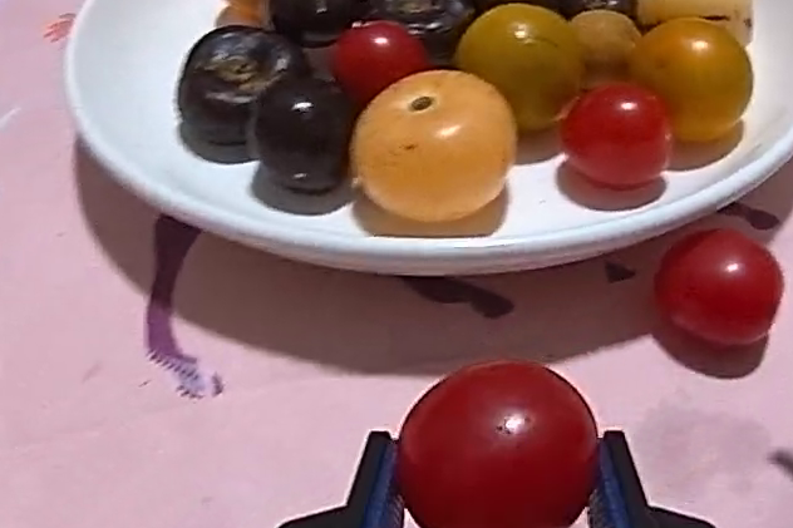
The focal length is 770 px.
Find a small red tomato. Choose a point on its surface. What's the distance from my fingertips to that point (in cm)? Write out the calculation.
Where the fingertips would meet: pixel (491, 468), depth ≈ 13.1 cm
Small red tomato: pixel (501, 439), depth ≈ 10.6 cm
Ahead = object depth - fingertip depth = 10.6 - 13.1 = -2.5 cm
Right of the fingertips ≈ 0.1 cm
Down from the fingertips ≈ -1.1 cm
Distance = sqrt(ahead^2 + right^2 + down^2) = sqrt((-2.5)^2 + 0.1^2 + (-1.1)^2) = 2.7 cm
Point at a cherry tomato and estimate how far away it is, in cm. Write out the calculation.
Location: (619, 128)
Opposite edges: (561, 136), (671, 136)
Apparent size = 671 - 561 = 110 px
Actual size ≈ 2.9 cm
Depth = focal length * actual size / apparent size = 770 * 2.9 / 110 = 20.3 cm
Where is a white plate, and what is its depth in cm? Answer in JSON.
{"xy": [152, 4], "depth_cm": 25.7}
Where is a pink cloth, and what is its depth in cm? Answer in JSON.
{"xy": [68, 405], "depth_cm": 17.0}
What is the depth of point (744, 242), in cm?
17.9
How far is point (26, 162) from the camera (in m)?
0.232
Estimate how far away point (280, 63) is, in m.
0.222
